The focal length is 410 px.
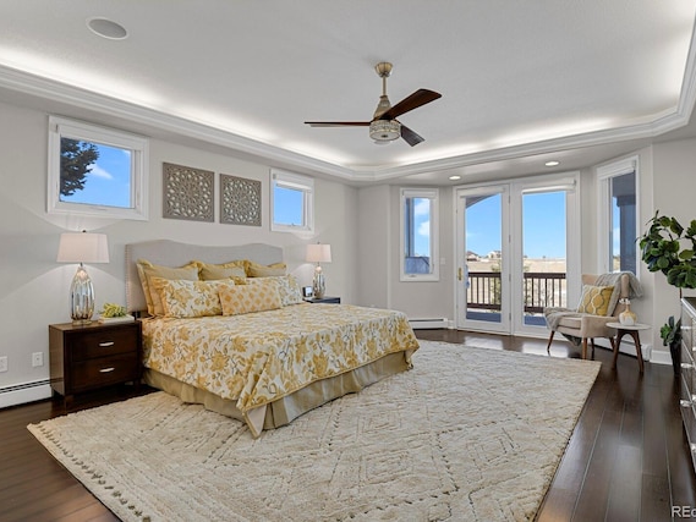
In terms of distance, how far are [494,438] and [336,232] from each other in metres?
4.60

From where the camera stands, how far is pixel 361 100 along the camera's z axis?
13.2ft

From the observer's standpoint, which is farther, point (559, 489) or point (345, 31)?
point (345, 31)

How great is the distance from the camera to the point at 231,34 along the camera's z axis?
288cm

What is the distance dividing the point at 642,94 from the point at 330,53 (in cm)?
300

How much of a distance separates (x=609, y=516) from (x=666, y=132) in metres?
3.97

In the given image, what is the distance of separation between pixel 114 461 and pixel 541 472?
243 cm

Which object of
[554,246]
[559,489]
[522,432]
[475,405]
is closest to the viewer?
[559,489]

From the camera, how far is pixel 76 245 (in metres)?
3.48

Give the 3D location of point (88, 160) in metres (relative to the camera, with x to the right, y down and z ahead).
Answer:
(-2.51, -0.97, 4.02)

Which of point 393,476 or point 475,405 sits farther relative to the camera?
point 475,405

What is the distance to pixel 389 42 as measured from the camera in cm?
293

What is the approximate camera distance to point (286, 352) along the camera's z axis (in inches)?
117

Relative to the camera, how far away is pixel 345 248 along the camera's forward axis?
22.8ft

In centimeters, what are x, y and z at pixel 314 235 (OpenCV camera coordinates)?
(-51, -40, 637)

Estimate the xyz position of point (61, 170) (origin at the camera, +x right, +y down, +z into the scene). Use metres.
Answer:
(-2.63, -0.83, 3.81)

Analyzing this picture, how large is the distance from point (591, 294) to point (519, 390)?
7.17 ft

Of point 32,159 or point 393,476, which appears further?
point 32,159

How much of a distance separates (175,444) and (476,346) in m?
3.98

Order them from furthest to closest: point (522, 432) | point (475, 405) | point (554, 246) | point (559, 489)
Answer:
point (554, 246) > point (475, 405) > point (522, 432) > point (559, 489)

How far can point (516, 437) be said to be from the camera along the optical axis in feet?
8.64

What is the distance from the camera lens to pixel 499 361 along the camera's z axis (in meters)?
4.56

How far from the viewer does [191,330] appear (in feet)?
11.1
